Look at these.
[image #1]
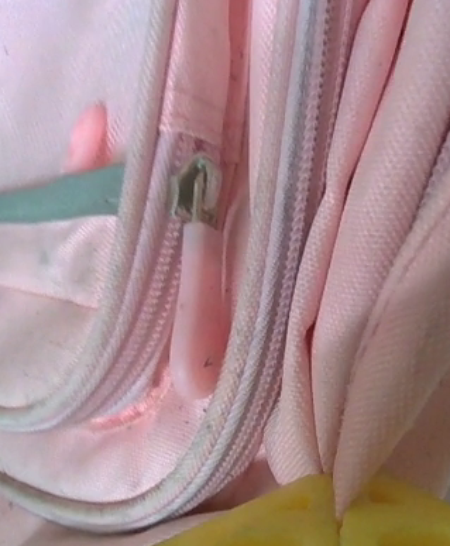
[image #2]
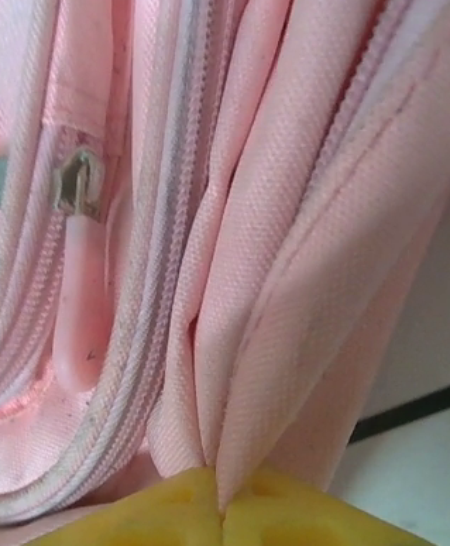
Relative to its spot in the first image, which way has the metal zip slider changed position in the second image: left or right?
left
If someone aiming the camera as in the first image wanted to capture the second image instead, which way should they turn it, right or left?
right
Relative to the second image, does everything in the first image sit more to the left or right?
right
